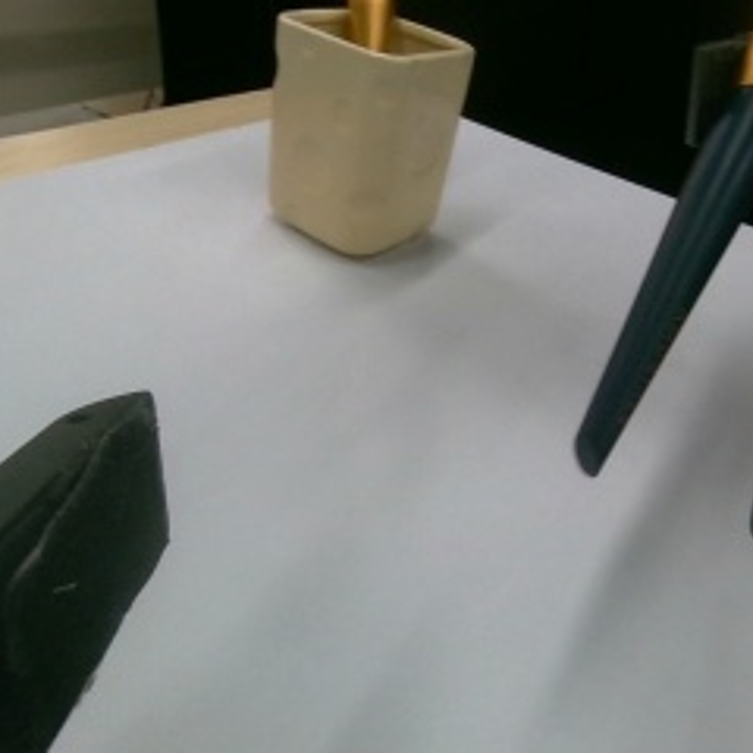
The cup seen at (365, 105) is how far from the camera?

The camera is 12.7 inches from the cup seen at (365, 105).

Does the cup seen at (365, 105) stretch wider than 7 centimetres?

Yes.

